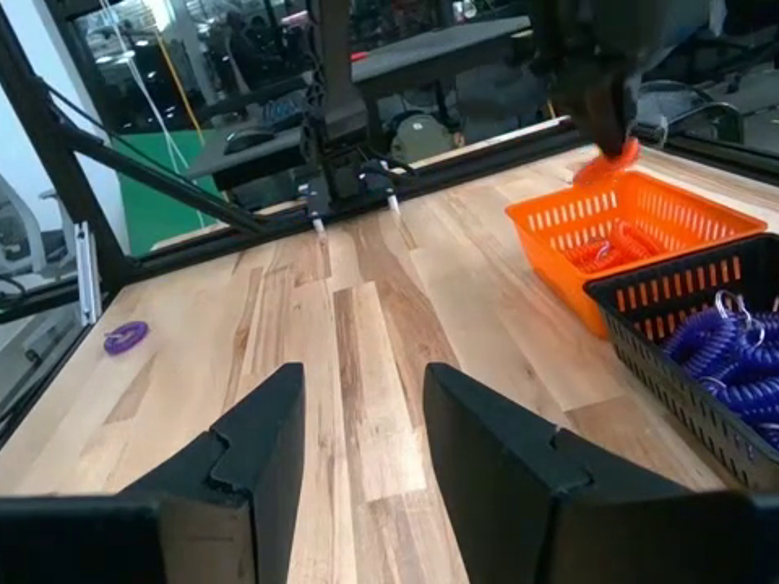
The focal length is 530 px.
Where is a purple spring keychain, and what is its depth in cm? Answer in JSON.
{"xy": [127, 334], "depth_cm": 59.5}
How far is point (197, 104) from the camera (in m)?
3.06
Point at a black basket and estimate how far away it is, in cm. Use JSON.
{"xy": [765, 268], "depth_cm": 30.5}
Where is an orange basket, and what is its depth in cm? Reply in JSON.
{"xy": [563, 219], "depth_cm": 44.6}
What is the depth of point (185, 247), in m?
0.80
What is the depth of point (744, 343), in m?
0.26
